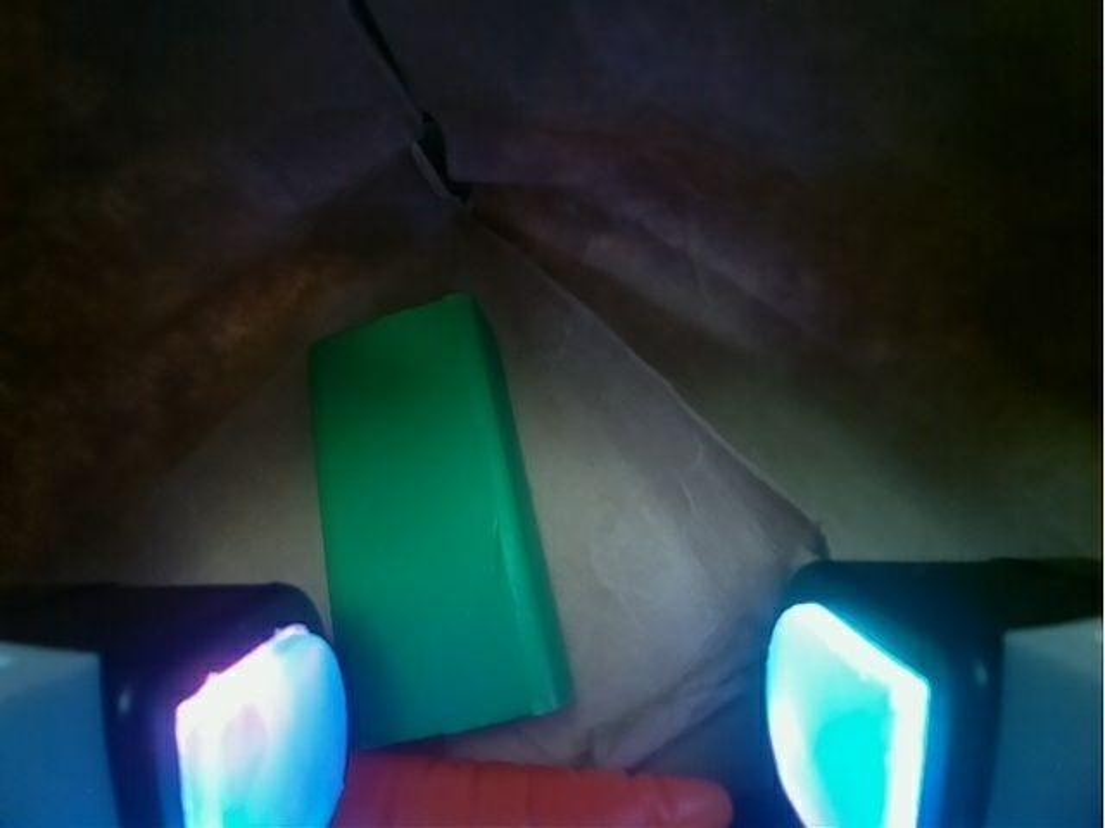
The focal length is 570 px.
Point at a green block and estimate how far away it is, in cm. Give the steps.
Pixel: (439, 664)
Edges: (383, 320), (465, 731)
Apparent size = √((465 − 383)² + (731 − 320)²) = 419 px
Physical size ≈ 5.9 cm
Distance from the camera = focal length × physical size / apparent size = 570 × 5.9 / 419 = 8.0 cm
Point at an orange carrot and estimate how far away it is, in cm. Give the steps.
Pixel: (392, 792)
Edges: (346, 790), (724, 790)
Apparent size = 724 − 346 = 378 px
Physical size ≈ 4.7 cm
Distance from the camera = focal length × physical size / apparent size = 570 × 4.7 / 378 = 7.1 cm
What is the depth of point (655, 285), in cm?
9.5
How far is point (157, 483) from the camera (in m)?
0.095
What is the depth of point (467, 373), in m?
0.084
